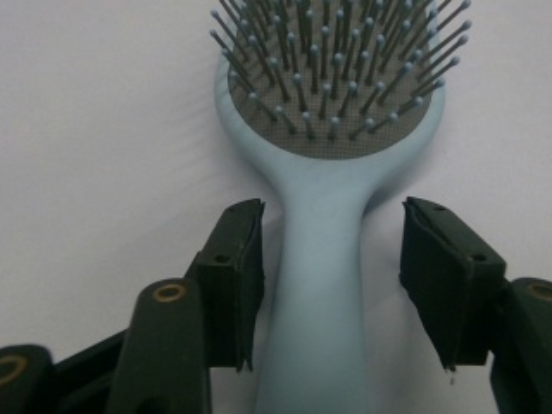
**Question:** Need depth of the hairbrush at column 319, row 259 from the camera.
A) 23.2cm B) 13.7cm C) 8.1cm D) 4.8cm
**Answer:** C) 8.1cm

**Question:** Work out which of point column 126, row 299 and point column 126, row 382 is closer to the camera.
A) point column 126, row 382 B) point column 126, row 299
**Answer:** A) point column 126, row 382

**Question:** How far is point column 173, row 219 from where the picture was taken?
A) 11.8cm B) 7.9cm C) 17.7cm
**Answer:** A) 11.8cm

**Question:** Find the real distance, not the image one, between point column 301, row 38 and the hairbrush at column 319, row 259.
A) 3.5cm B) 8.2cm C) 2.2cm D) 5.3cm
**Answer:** D) 5.3cm

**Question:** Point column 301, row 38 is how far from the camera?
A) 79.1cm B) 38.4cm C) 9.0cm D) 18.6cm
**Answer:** C) 9.0cm

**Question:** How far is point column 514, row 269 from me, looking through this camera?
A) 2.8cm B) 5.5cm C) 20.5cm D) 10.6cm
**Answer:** D) 10.6cm

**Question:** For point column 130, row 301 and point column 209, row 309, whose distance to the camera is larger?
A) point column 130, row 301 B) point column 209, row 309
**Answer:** A) point column 130, row 301

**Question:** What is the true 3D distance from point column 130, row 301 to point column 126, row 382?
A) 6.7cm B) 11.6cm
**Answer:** A) 6.7cm

